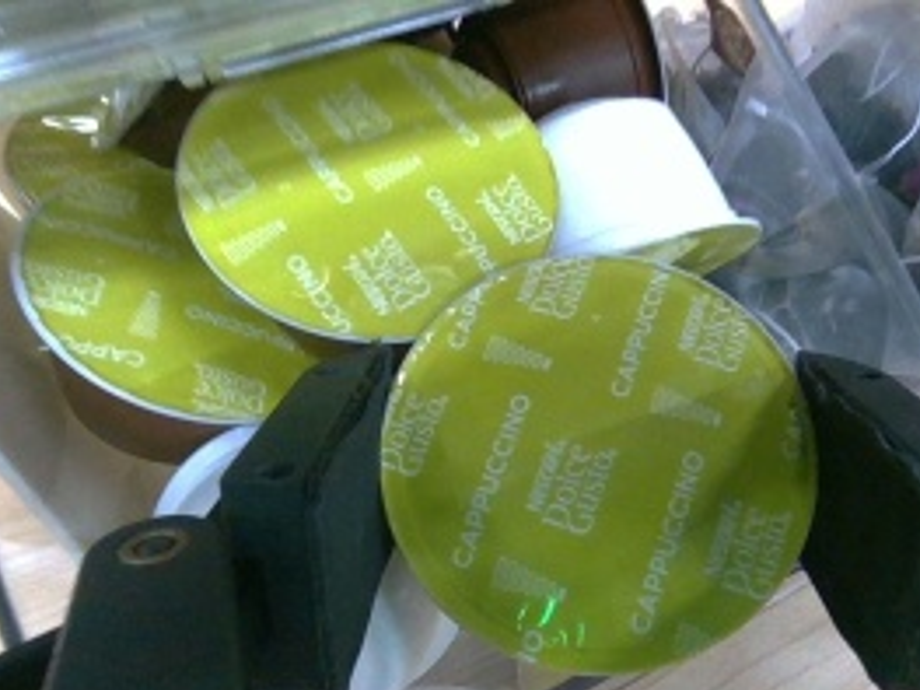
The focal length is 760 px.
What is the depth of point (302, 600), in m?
0.073
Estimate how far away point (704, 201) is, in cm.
12.5
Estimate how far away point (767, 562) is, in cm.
8.5
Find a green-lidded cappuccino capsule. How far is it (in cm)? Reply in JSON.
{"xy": [596, 464], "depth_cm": 8.4}
